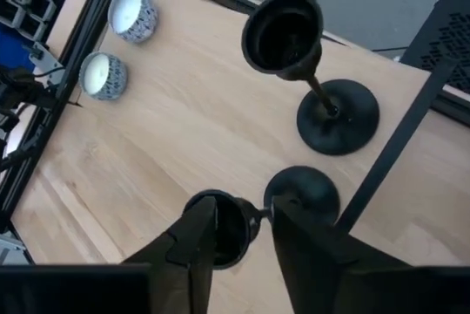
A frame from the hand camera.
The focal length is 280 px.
Depth of the candle stick holder at (338, 117) from the viewer? I need it in inches. Answer in JSON. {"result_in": 9.2}
I need the offset from my fingertips to the cup at (132, 13) along my own left/right, up/down and forward/back axes. I need it in inches. Answer in JSON. Use signs: + is left and up and forward. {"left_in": 4.5, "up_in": 4.0, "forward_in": 11.4}
Does the ray from the fingers go within 2 inches of the candle stick holder at (338, 117)? Answer in JSON. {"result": false}
